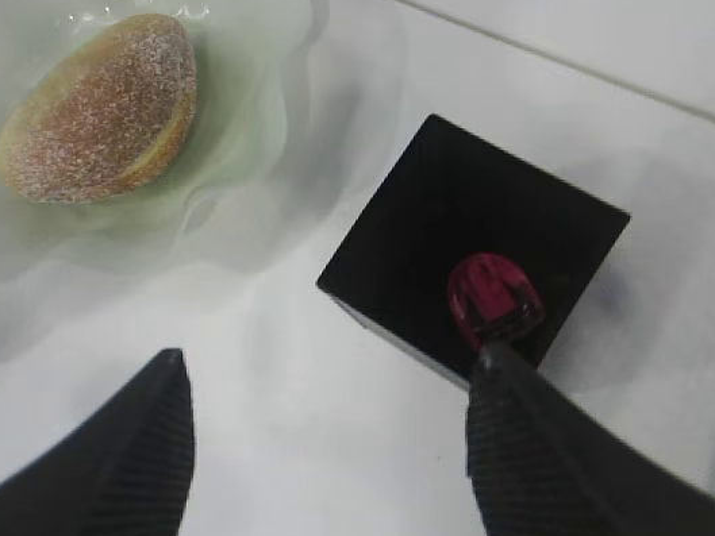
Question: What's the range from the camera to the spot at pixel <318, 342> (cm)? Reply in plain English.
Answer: I'd estimate 31.7 centimetres.

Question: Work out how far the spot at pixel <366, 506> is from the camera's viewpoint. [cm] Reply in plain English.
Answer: 29.9 centimetres or so.

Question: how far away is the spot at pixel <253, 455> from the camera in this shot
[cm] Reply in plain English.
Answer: I'd estimate 31.1 centimetres.

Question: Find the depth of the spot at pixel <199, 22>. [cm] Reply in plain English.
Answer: About 36.0 centimetres from the camera.

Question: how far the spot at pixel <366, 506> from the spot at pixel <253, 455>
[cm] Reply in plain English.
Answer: They're about 5.6 centimetres apart.

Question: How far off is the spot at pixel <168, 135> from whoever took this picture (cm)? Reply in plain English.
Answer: It's about 32.3 centimetres away.

